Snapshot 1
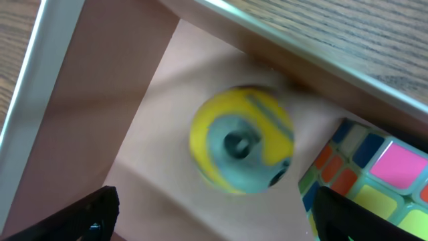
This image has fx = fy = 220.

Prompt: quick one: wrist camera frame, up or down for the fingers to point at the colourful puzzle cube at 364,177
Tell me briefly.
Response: Needs to go up.

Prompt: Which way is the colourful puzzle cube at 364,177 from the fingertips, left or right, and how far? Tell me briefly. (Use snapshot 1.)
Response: 6.2 centimeters to the right or so.

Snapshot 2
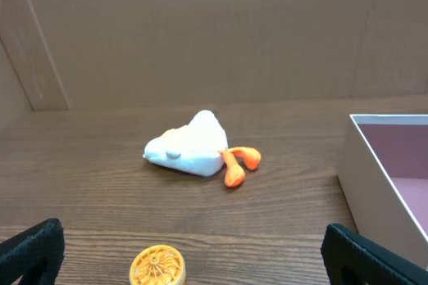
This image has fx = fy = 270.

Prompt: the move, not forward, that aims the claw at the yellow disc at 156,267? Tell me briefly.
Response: About 3.5 centimeters to the left and 14.1 centimeters down.

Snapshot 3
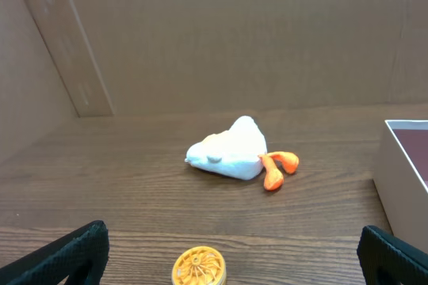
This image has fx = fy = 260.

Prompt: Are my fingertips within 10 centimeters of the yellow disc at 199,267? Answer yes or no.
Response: No

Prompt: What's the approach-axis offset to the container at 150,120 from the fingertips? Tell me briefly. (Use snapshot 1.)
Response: Estimated 8.3 centimeters.

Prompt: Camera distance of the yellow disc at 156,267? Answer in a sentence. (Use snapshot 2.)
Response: It's 24.3 centimeters away.

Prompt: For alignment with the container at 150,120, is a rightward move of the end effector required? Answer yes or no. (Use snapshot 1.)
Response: No

